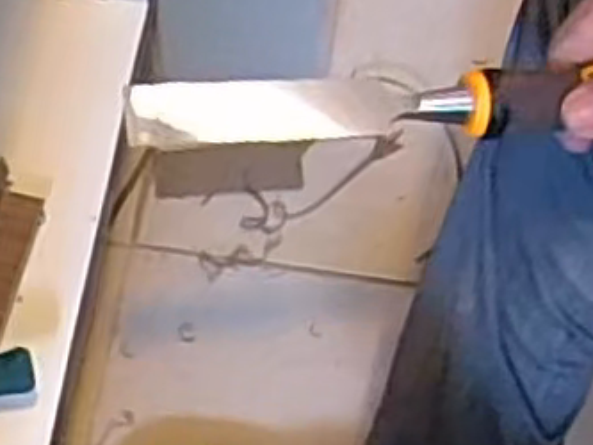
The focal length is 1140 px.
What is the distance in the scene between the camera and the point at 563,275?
604 millimetres

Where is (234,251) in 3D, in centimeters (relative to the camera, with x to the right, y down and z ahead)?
(-4.7, 2.3, 86.9)

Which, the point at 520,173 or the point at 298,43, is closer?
the point at 520,173

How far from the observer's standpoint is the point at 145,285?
857 millimetres

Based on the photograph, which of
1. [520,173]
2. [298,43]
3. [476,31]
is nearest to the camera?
[520,173]

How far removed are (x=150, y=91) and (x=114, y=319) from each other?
421mm

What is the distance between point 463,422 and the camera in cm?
65.5

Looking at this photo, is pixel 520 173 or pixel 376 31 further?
pixel 376 31

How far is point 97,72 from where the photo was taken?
29.95 inches

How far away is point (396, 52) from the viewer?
94.7cm

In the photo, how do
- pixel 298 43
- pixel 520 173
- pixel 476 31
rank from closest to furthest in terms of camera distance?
pixel 520 173, pixel 298 43, pixel 476 31

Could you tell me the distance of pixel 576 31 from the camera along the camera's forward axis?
1.640 feet

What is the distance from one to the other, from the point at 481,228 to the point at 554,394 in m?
0.10

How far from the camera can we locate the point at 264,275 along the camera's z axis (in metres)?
0.86

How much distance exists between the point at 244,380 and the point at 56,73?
254mm

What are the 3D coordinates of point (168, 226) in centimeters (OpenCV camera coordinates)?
(-9.7, 0.4, 87.0)

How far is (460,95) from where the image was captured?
1.578ft

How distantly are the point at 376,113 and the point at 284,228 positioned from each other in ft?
1.31

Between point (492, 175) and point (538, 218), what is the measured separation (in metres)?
0.03

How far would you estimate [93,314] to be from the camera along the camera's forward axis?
0.85m

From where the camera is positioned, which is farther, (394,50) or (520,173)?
(394,50)

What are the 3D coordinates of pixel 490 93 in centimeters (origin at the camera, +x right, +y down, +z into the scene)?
(8.1, -5.4, 48.2)

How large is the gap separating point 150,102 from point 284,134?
5.5cm
